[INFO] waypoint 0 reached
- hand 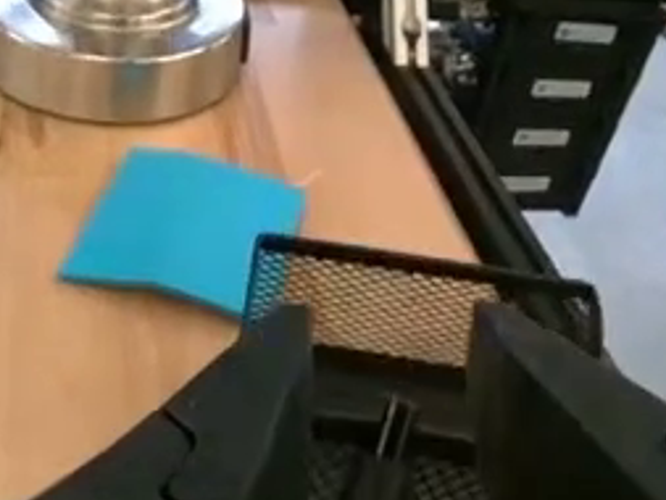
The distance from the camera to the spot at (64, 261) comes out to 29.7 cm.
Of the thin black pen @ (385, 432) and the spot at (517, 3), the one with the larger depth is the spot at (517, 3).
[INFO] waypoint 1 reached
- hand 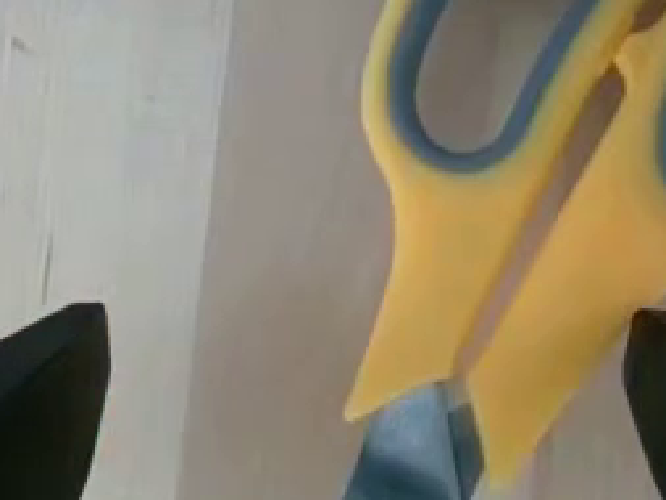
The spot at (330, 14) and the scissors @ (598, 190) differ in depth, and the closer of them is the scissors @ (598, 190).
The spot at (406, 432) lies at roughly 11.7 cm from the camera.
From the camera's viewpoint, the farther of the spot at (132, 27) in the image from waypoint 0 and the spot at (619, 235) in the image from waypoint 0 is the spot at (619, 235) in the image from waypoint 0.
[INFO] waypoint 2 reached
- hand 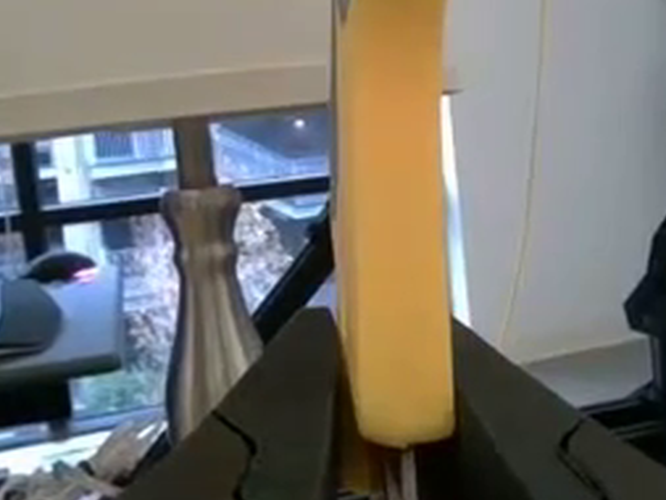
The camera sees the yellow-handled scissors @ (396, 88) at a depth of 8.5 cm.
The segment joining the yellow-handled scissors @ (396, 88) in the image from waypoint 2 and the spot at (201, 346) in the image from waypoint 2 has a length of 34.8 cm.
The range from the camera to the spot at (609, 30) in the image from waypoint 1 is 11.3 cm.
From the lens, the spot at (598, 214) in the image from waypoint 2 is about 297.5 cm away.
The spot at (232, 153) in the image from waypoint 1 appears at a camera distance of 15.1 cm.
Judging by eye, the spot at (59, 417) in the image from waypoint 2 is 82.6 cm from the camera.
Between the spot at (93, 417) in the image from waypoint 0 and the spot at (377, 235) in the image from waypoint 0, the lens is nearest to the spot at (93, 417) in the image from waypoint 0.
